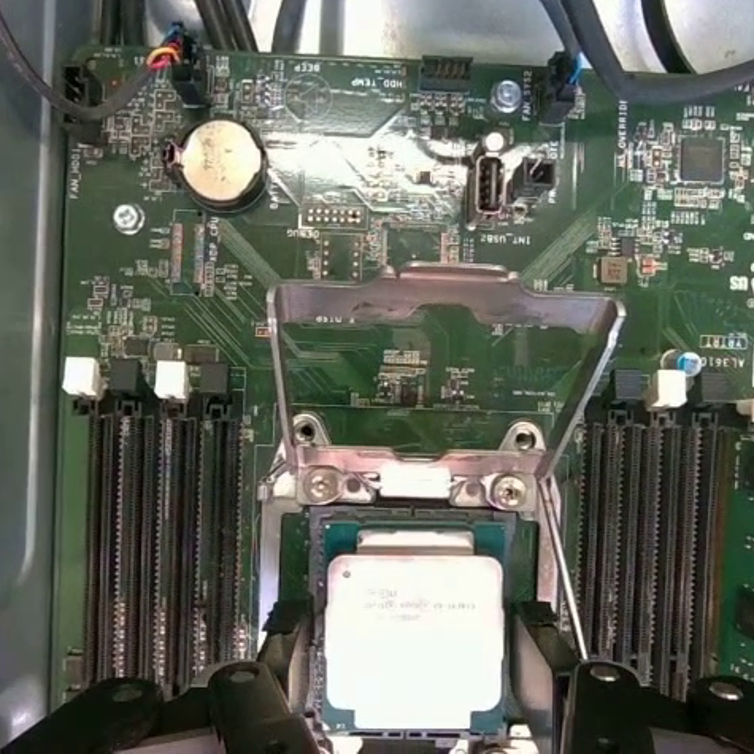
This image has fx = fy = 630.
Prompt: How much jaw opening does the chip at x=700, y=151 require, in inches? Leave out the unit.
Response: 0.4

